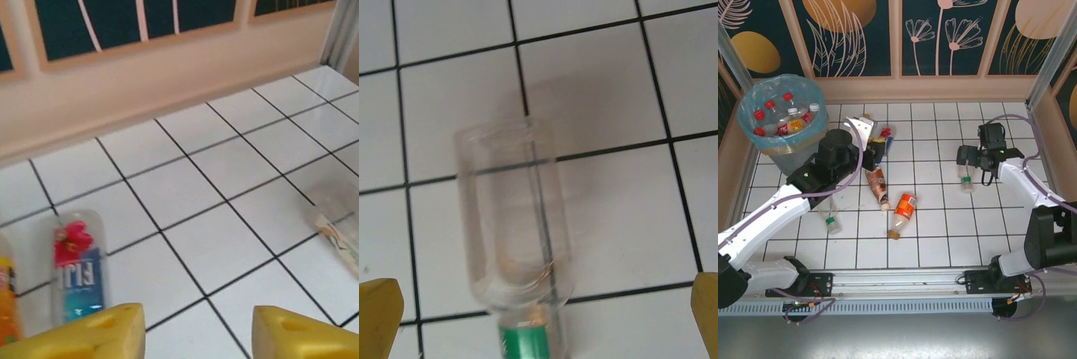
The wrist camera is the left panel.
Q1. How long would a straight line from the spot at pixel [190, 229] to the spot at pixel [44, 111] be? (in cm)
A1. 27.6 cm

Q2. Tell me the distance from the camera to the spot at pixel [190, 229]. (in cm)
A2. 47.3 cm

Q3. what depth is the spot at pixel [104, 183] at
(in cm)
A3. 52.0 cm

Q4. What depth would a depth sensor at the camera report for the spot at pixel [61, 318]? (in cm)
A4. 35.0 cm

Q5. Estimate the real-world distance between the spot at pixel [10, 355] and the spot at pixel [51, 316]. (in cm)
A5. 35.3 cm

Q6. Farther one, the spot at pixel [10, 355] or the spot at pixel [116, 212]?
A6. The spot at pixel [116, 212]

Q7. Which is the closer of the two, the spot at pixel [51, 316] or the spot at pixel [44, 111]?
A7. The spot at pixel [51, 316]

